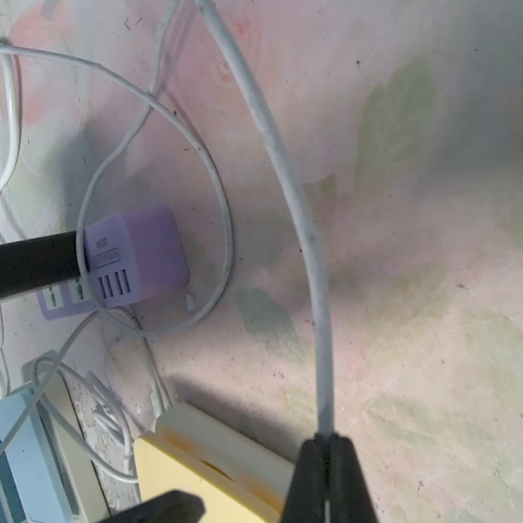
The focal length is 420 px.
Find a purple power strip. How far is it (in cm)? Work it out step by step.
Location: (132, 244)
Opposite edges: (97, 223), (118, 305)
Apparent size = √((118 - 97)² + (305 - 223)²) = 85 px
Physical size ≈ 4.8 cm
Distance from the camera = focal length × physical size / apparent size = 420 × 4.8 / 85 = 23.7 cm
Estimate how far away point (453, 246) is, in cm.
15.5
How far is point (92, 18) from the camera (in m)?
0.276
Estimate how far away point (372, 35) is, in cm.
16.1
